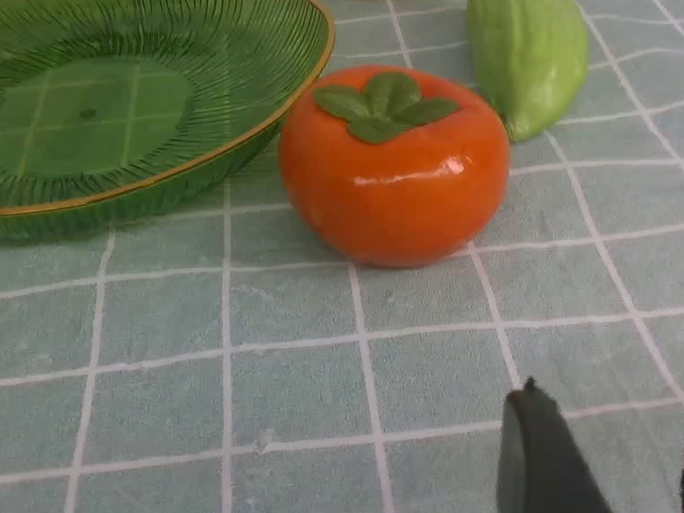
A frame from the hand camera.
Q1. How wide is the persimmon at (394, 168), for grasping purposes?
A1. It measures about 8.4 centimeters.

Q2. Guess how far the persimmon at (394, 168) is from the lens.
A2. The depth is 27.3 centimeters.

